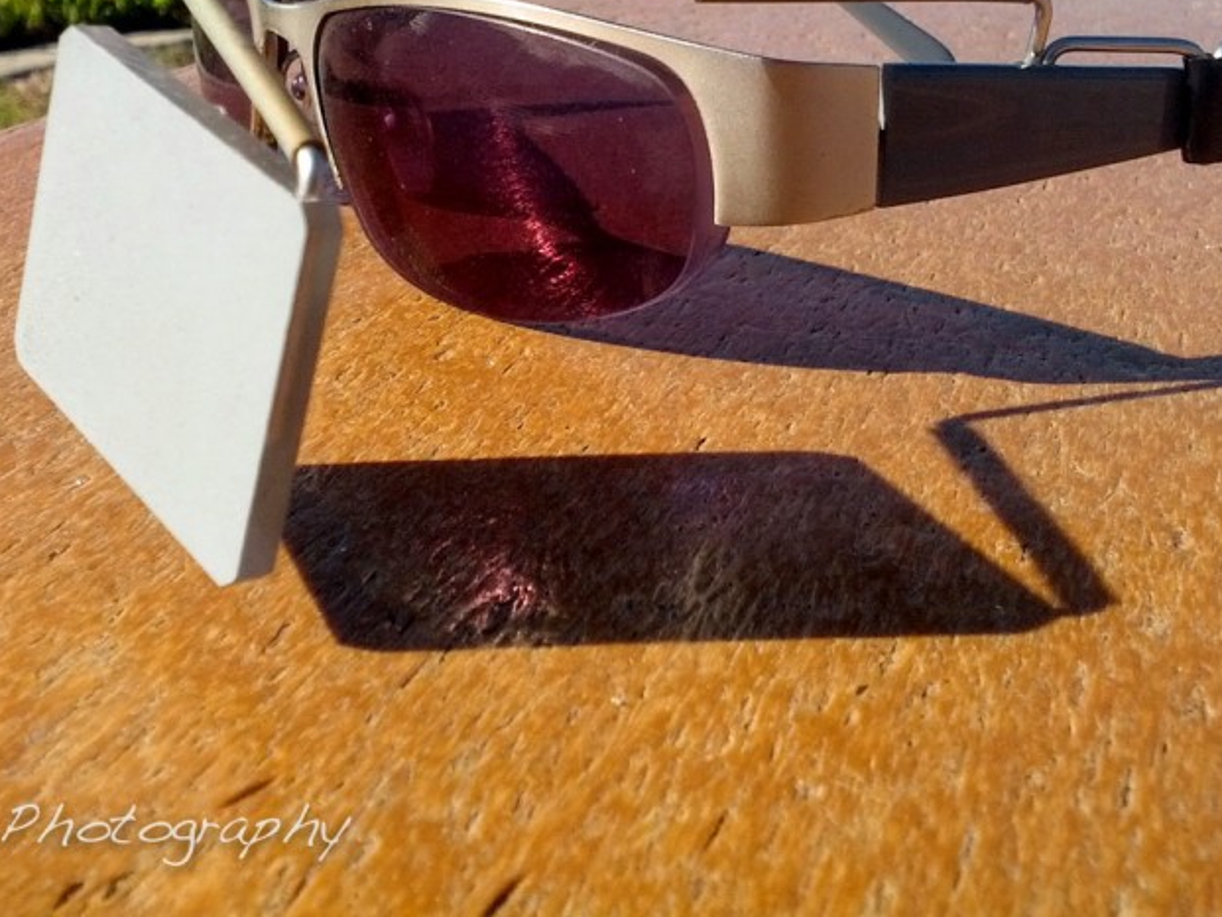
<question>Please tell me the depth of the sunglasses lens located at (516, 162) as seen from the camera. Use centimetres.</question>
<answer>30.3 centimetres</answer>
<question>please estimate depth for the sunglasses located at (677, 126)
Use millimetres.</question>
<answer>287 millimetres</answer>
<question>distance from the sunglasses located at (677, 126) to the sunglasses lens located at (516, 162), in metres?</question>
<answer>0.024 metres</answer>
